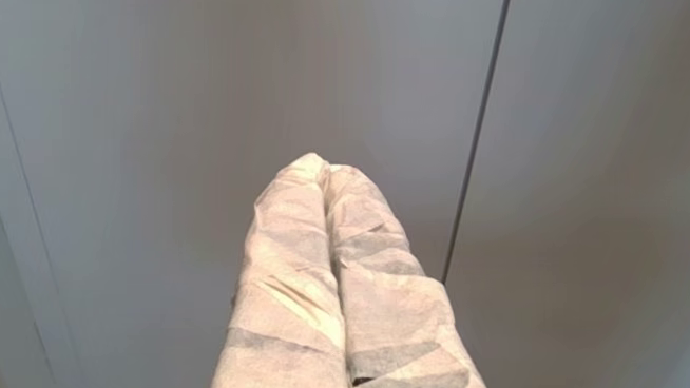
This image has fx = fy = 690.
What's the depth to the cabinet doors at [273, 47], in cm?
54.1
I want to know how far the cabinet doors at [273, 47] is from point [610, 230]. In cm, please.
33.1
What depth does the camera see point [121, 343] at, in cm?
79.9
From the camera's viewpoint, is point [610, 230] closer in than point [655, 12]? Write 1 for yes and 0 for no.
0
